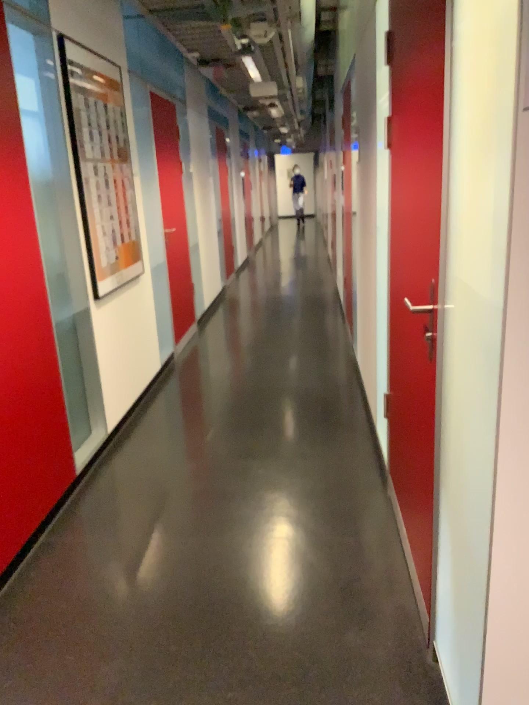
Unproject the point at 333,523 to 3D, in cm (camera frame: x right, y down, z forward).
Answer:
(30, 76, 251)

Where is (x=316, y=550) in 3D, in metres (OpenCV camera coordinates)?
(0.21, 0.81, 2.33)

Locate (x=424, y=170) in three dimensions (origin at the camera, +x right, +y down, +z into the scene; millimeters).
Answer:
(488, -527, 1795)

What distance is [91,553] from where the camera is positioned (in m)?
2.39

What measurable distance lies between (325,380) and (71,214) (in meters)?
2.13

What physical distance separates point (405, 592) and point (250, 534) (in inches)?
26.5

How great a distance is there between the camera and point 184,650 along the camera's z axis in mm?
1871

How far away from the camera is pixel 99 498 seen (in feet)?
9.25

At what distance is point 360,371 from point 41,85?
8.64ft

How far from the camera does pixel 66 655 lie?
6.18 feet

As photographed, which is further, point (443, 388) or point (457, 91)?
point (443, 388)

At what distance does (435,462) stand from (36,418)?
5.32 feet

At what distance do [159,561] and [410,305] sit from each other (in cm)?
137

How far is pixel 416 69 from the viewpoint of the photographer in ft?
5.73

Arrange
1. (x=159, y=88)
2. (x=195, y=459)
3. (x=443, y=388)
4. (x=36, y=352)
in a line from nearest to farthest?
(x=443, y=388) → (x=36, y=352) → (x=195, y=459) → (x=159, y=88)

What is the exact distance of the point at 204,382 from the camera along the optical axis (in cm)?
437

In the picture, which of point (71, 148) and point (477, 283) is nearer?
point (477, 283)

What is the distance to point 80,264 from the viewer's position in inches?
119

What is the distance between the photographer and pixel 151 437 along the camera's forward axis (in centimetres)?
346

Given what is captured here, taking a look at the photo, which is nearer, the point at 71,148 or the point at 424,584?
the point at 424,584

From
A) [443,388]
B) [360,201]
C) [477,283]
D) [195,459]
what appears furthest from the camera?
[360,201]

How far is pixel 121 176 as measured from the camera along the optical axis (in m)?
3.61

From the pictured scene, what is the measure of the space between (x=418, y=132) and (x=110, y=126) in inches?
87.6
